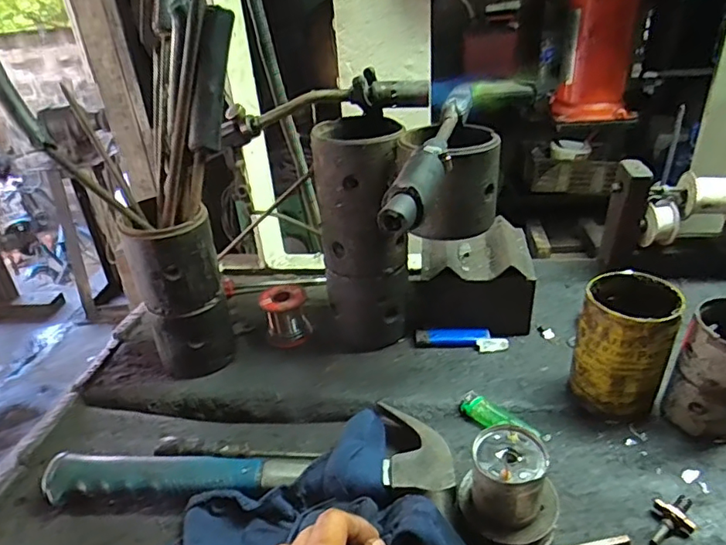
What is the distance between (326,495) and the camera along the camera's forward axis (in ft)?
1.395

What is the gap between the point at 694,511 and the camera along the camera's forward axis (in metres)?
0.406

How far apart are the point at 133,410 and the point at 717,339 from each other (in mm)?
532

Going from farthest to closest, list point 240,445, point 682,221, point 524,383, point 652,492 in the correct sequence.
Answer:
point 682,221 → point 524,383 → point 240,445 → point 652,492

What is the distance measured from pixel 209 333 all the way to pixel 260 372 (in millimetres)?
69

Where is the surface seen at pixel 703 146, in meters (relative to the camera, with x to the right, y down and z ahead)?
(0.749, -0.275, 1.196)

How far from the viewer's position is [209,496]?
428mm

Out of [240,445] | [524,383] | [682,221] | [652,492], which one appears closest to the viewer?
[652,492]

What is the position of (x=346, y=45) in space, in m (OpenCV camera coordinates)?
(-0.022, -0.310, 0.764)

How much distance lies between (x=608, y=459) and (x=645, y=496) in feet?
0.135

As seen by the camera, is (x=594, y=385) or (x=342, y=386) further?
(x=342, y=386)

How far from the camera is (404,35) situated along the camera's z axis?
75.8 cm

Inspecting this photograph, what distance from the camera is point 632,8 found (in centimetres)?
84.1

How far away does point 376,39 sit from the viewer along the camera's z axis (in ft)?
2.495

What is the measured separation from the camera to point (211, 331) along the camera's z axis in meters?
0.567

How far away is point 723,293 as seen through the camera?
66.8 cm

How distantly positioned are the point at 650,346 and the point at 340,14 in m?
0.575

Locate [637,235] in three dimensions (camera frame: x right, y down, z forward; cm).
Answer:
(33.5, -4.4, 66.0)

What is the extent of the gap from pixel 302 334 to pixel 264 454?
17.7cm

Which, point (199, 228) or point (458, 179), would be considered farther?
point (199, 228)

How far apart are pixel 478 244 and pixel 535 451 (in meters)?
0.306

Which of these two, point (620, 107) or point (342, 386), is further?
point (620, 107)

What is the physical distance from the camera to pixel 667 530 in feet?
1.249
